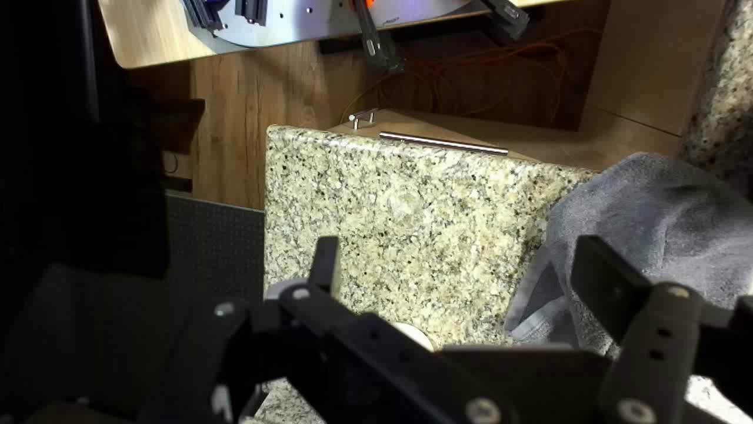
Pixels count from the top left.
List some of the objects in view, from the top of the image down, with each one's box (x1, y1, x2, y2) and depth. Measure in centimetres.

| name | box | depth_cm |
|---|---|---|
| orange cable | [341, 28, 601, 124] | 136.8 |
| gray towel | [504, 154, 753, 355] | 50.9 |

